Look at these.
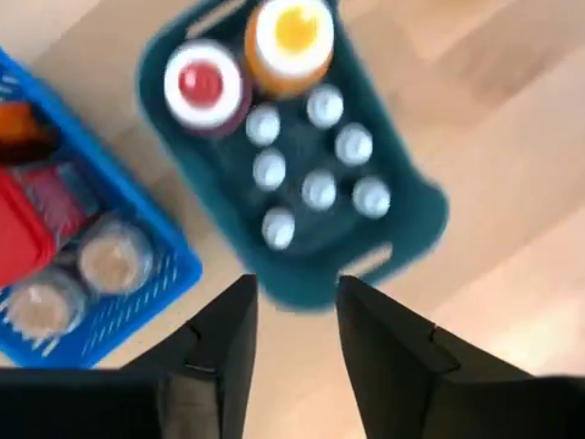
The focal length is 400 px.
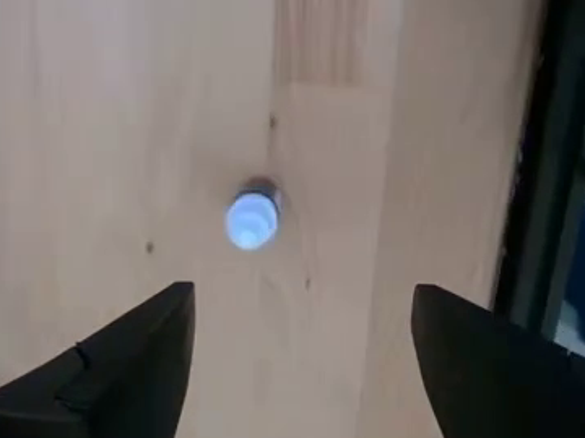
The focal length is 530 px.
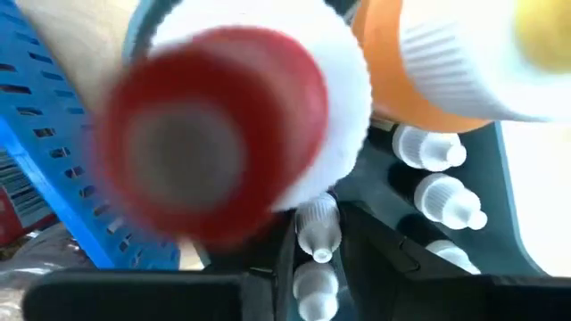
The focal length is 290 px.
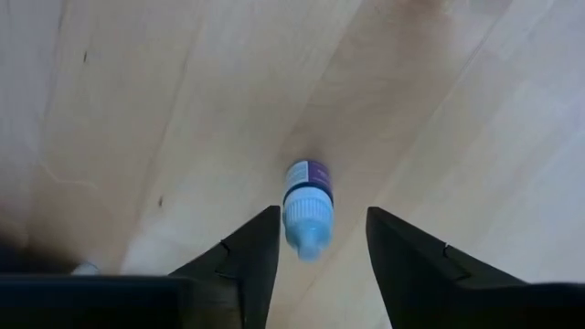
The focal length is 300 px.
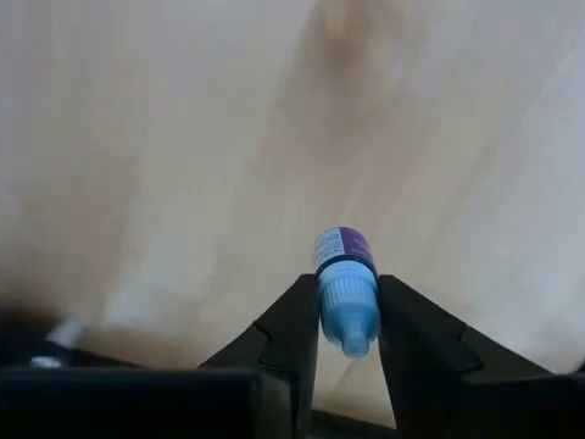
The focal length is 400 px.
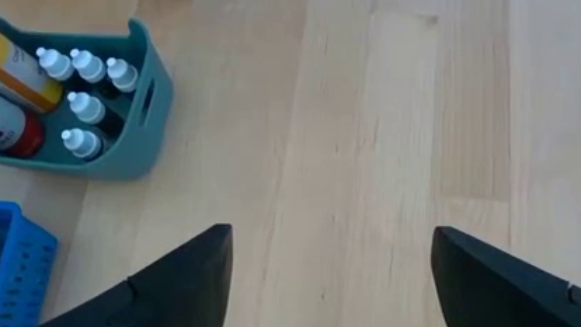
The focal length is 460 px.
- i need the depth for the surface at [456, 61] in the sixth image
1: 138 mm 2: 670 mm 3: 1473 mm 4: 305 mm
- 4
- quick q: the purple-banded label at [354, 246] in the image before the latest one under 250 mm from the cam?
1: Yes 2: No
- 1
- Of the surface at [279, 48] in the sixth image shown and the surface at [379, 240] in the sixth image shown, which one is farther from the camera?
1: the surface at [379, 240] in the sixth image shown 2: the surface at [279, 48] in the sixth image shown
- 2
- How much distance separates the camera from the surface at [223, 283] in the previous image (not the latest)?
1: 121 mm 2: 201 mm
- 2
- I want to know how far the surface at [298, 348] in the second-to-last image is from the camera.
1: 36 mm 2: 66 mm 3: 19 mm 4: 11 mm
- 2
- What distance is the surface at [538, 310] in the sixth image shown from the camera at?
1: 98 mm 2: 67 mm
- 2
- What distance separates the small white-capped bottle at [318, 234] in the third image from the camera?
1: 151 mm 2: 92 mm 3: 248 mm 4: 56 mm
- 2
